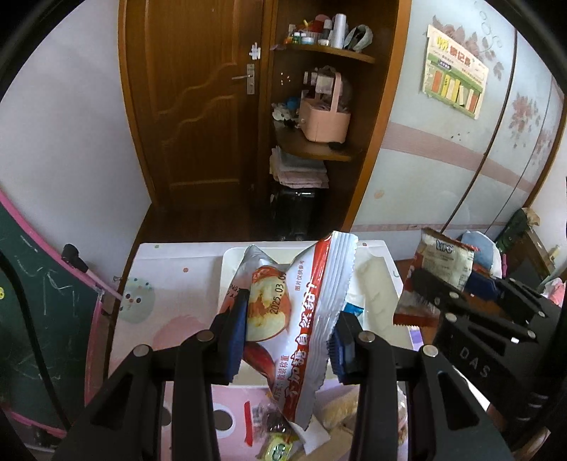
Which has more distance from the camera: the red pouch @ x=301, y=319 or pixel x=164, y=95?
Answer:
pixel x=164, y=95
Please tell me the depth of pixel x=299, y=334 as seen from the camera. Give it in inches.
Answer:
3.4
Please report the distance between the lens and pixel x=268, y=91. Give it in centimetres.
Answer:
102.5
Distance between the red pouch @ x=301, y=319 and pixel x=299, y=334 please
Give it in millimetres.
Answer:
7
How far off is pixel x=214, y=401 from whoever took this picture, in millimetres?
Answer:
284
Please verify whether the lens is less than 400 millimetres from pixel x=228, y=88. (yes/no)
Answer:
no
